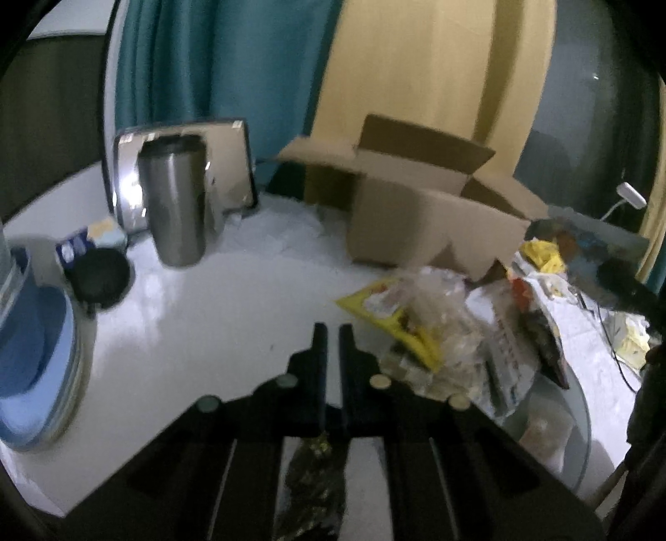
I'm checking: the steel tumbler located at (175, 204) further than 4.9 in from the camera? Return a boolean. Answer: true
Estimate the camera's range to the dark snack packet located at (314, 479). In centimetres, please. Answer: Somewhere near 13.0 cm.
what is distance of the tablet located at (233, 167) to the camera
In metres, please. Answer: It's about 0.381 m away.
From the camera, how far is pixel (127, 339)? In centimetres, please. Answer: It's roughly 19.0 cm from the lens.
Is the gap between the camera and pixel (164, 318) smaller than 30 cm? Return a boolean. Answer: true
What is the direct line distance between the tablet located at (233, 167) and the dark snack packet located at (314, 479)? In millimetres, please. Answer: Approximately 429 mm.
